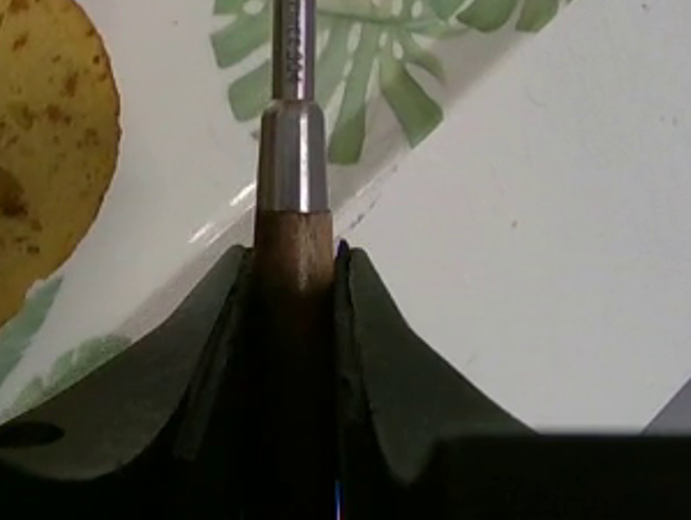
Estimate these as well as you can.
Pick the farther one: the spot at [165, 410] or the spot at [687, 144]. the spot at [687, 144]
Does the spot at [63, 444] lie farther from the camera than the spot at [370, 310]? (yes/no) no
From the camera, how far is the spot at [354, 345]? 101 mm
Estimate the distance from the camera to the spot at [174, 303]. 255 mm
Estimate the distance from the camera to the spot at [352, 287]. 121 mm
